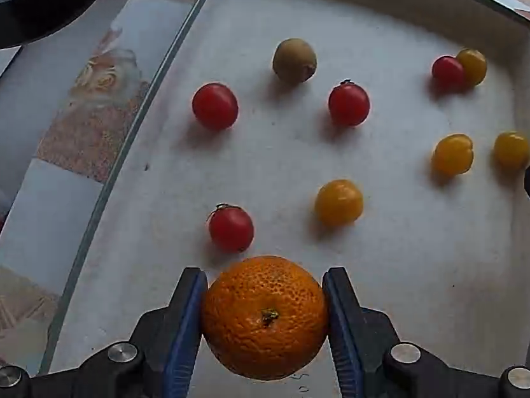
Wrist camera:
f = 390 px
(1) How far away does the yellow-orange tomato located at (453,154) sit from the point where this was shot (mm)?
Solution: 187
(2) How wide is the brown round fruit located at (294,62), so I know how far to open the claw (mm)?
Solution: 23
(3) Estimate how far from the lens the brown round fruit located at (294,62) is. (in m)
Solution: 0.192
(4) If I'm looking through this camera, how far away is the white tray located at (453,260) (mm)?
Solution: 184
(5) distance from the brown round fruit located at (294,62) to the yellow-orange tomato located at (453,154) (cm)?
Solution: 9.5
